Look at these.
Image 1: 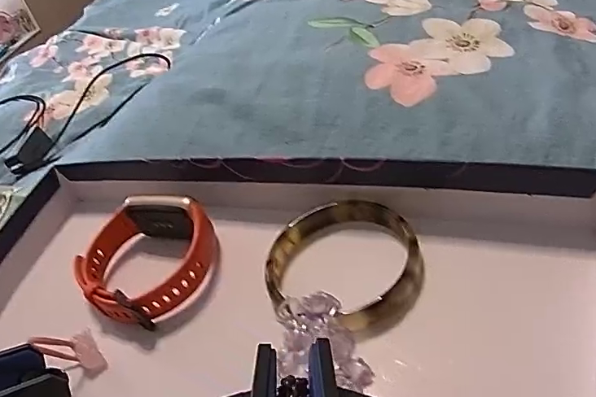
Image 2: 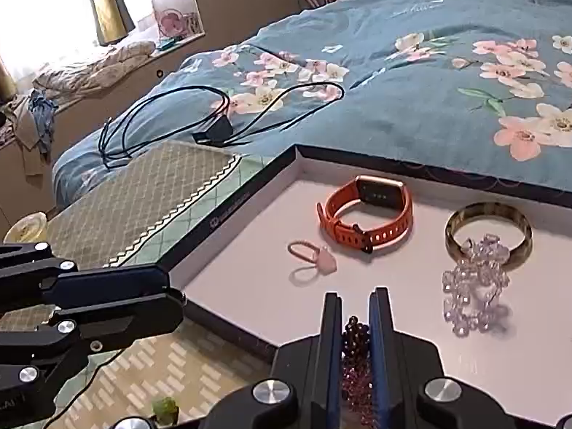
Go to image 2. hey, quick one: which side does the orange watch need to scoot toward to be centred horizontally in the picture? left
